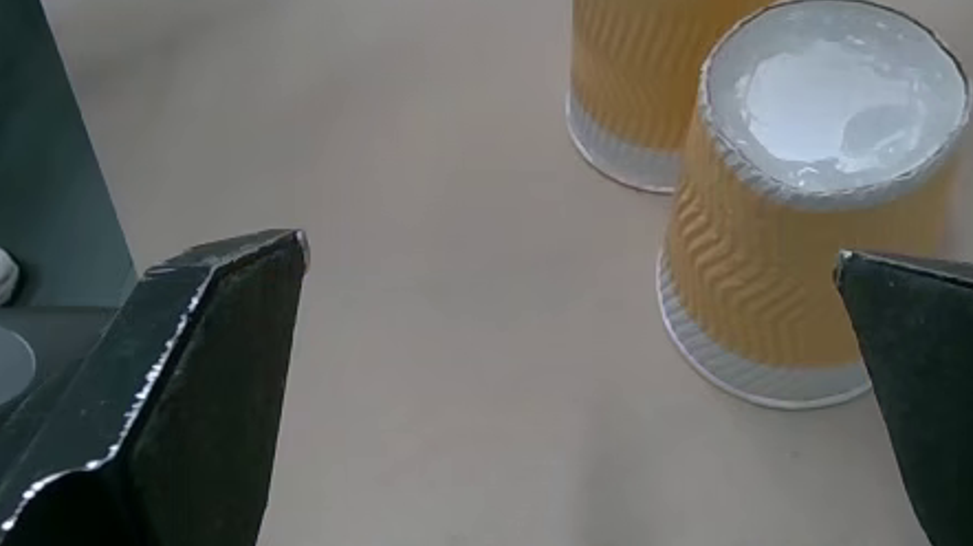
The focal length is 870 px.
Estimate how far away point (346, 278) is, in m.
0.26
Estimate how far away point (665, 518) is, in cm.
20.9
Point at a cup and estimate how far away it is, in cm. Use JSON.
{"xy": [833, 113], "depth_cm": 17.0}
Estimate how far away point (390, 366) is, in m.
0.24
